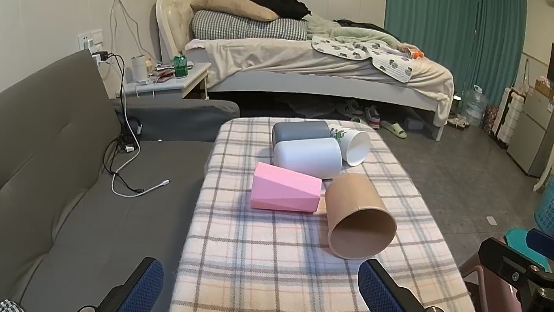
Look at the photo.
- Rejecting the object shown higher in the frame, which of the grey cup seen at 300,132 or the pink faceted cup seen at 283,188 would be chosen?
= the pink faceted cup
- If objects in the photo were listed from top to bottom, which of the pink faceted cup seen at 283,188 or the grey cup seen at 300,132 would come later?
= the pink faceted cup
